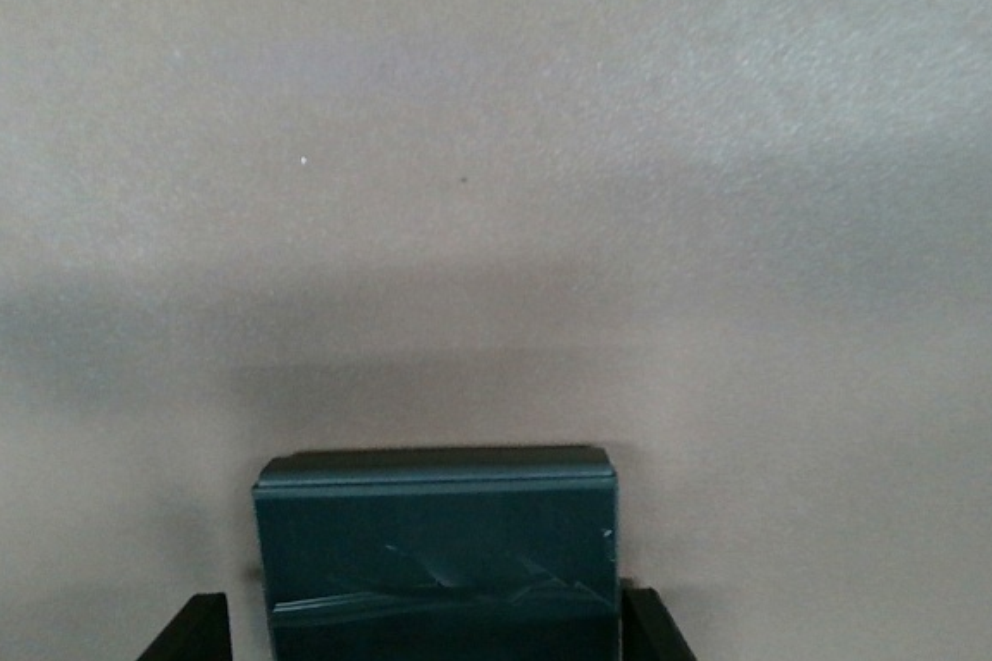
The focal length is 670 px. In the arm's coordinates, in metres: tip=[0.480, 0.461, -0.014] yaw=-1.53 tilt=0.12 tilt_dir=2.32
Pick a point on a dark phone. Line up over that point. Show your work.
Dark phone: pixel (441, 608)
Where the gripper would land: (426, 603)
Gap right in the image ~ 0.008 m
Gap up in the image ~ 0.018 m
Image right, in the arm's axes = (cos(yaw), sin(yaw)) = (cos(-1.53), sin(-1.53)) = (0.041, -0.999)
Image up, in the arm's axes = (-sin(yaw), cos(yaw)) = (0.999, 0.041)
Move = gap right * image right + gap up * image up = 0.008 * (0.041, -0.999) + 0.018 * (0.999, 0.041) = (0.018, -0.007) m
Goal = tip + move = (0.480, 0.461) + (0.018, -0.007) = (0.498, 0.454) m
Distance to move = sqrt(0.018**2 + (-0.007)**2) = 0.019 m
Lined up already (within 0.02 m)? 0.019 < 0.02, so yes
